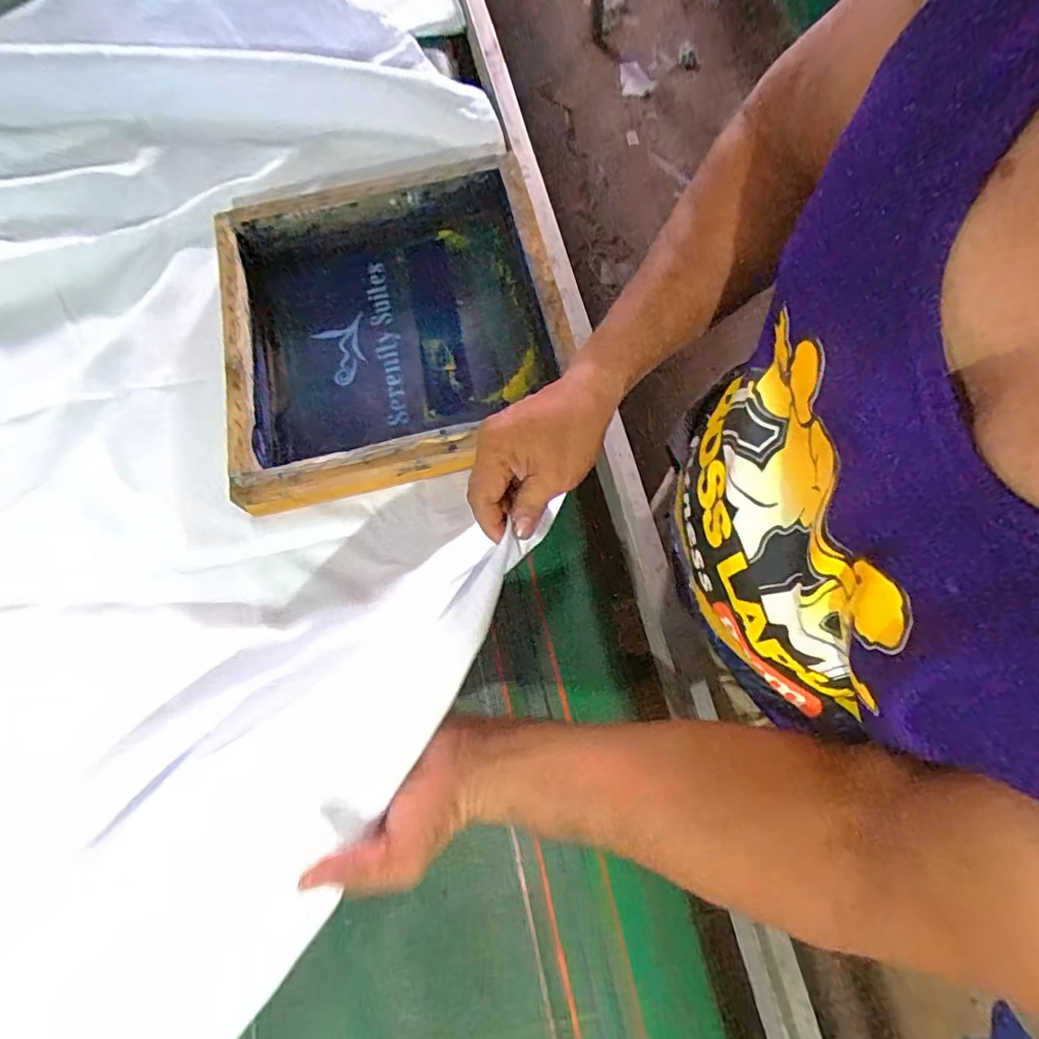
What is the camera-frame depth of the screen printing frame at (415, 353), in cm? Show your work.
Edge pixels: (223, 368), (560, 297)
True size parallel to the image plane ≈ 35.0 cm
Apparent size = √((560 − 223)² + (368 − 297)²) = 344 px
Focal length ≈ 580 px
Depth = focal length × true size ÷ apparent size = 580 × 35.0 ÷ 344 = 59.0 cm
